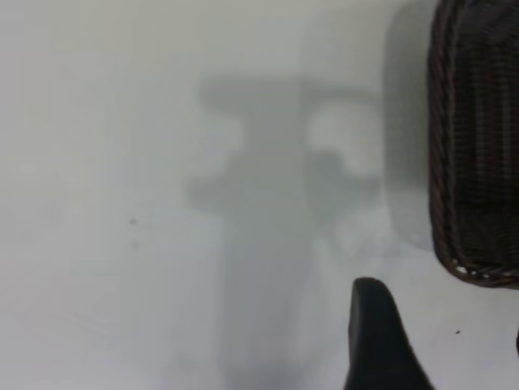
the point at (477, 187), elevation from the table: 2.0 cm.
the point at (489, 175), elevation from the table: 1.8 cm.
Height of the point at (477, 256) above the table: 9.1 cm.
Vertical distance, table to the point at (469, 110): 1.6 cm.
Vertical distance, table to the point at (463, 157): 1.6 cm.
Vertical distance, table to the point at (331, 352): 0.0 cm.
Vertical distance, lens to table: 42.8 cm.
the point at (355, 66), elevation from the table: 0.0 cm.
